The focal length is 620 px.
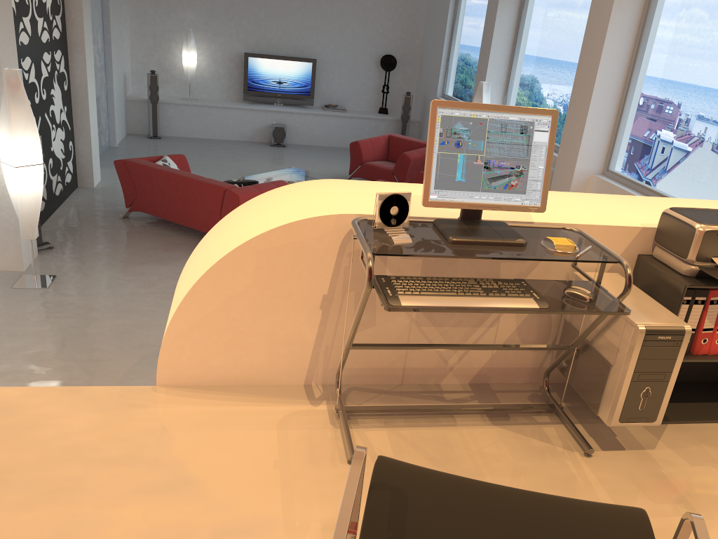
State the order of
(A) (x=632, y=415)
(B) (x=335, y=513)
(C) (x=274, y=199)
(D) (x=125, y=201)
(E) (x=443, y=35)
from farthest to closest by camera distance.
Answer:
(E) (x=443, y=35) → (D) (x=125, y=201) → (C) (x=274, y=199) → (A) (x=632, y=415) → (B) (x=335, y=513)

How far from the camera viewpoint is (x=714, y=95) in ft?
15.6

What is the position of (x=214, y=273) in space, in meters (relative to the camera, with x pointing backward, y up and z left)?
(-2.29, -0.01, 0.53)

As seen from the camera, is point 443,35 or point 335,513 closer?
point 335,513

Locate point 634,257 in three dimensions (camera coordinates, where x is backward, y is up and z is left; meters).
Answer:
(-2.57, 0.05, -1.14)

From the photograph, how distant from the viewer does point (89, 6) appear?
25.0ft

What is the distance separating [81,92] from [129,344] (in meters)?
4.45

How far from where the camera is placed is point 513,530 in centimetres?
131

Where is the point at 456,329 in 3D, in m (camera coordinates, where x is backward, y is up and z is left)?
(-2.56, -0.25, -0.40)

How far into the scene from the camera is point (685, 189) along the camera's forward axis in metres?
5.03

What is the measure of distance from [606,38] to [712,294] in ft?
13.3

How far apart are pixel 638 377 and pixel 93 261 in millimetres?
5189

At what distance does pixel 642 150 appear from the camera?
5.59m

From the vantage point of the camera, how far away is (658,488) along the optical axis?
2164mm

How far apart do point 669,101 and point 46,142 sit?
20.4 ft

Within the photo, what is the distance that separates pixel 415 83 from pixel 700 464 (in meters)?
11.2

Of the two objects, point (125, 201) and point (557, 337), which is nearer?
point (557, 337)

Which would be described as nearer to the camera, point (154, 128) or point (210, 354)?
point (210, 354)

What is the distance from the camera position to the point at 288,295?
93.6 inches

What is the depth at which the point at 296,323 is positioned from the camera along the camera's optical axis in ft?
7.98

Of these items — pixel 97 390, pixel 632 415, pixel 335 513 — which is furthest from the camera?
pixel 97 390

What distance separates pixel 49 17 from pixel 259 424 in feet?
20.7

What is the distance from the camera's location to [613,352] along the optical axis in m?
2.22
